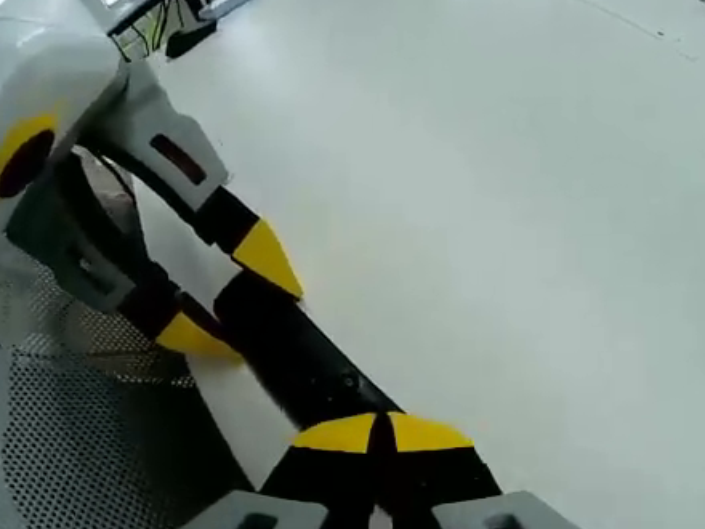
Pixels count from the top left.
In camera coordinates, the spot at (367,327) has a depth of 16.4 cm.
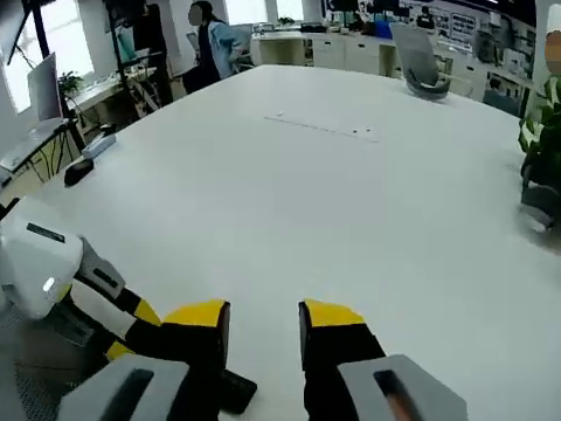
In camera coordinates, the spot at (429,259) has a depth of 26.9 cm.
